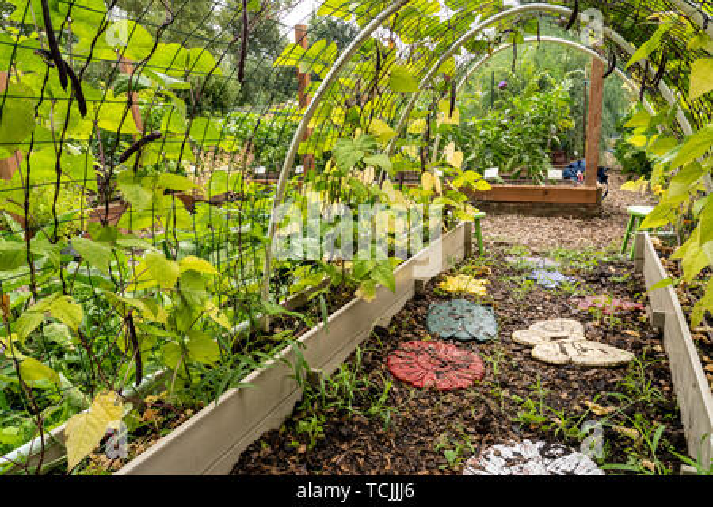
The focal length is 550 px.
Which is further into the scene, the sun face stepping stone at <531, 461> or the teal stepping stone at <461, 320>? Tell me briefly.
The teal stepping stone, by depth.

Determine whether the teal stepping stone at <461, 320> or the sun face stepping stone at <531, 461> is larger by longest dimension. Answer in a sentence.
The sun face stepping stone comes out bigger.

Need depth of the wooden board at <279, 382> from the camera. Answer in a sentence.
Its depth is about 1.59 m.

